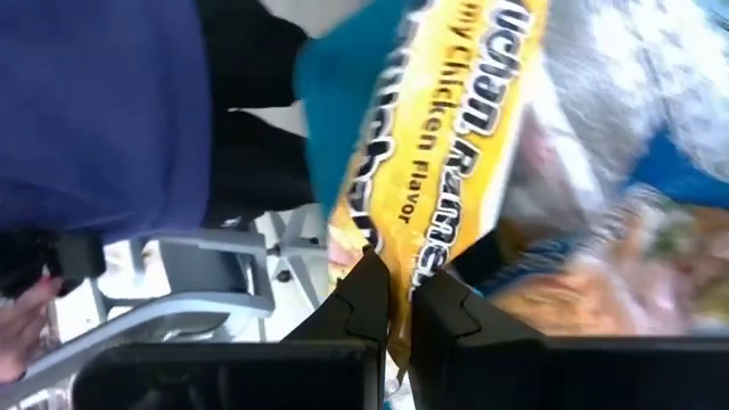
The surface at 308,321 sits 2.5 inches from the camera.
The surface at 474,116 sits 3.7 inches from the camera.
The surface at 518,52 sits 3.7 inches from the camera.
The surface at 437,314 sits 2.6 inches from the camera.
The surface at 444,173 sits 3.6 inches from the camera.
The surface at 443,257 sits 3.6 inches from the camera.
